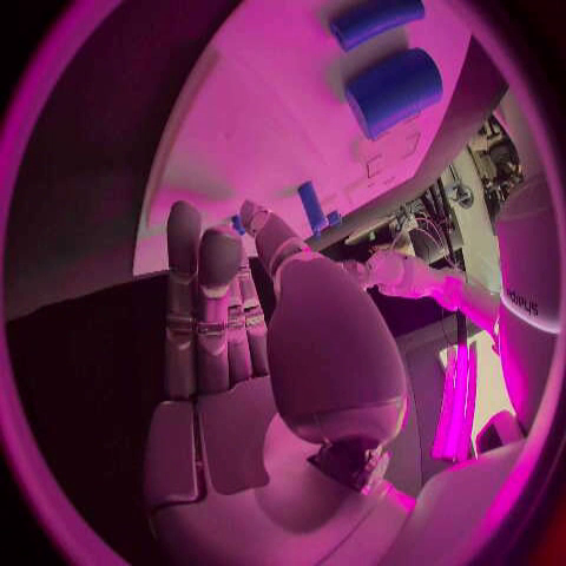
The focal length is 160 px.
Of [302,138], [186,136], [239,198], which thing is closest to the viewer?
[186,136]

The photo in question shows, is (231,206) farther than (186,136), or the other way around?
(231,206)

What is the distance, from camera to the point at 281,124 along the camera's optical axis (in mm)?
82

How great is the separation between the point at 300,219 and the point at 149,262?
0.767 feet

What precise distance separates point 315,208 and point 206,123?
107 millimetres

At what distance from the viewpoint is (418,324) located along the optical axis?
7.361ft

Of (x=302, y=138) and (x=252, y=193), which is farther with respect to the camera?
(x=252, y=193)

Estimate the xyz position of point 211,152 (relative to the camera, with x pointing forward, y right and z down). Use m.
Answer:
(0.079, -0.041, -0.063)

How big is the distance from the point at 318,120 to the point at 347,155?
66 millimetres

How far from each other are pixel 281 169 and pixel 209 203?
0.218 ft

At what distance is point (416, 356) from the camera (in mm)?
2011

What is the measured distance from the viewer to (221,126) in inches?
2.64

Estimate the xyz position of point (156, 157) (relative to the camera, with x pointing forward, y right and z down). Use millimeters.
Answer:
(61, -67, -54)

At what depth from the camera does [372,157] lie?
0.420ft

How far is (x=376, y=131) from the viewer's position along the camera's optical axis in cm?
7.0

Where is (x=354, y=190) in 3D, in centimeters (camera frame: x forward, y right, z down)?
(22.9, 12.2, -12.2)

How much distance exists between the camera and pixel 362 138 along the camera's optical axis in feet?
0.383

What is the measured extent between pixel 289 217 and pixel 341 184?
0.287ft

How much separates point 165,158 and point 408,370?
3.134m

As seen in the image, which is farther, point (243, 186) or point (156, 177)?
point (243, 186)

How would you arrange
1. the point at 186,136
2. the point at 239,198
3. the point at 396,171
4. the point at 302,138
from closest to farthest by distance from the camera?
the point at 186,136 < the point at 302,138 < the point at 239,198 < the point at 396,171

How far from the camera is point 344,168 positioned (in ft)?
0.527

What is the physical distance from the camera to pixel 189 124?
2.23 inches
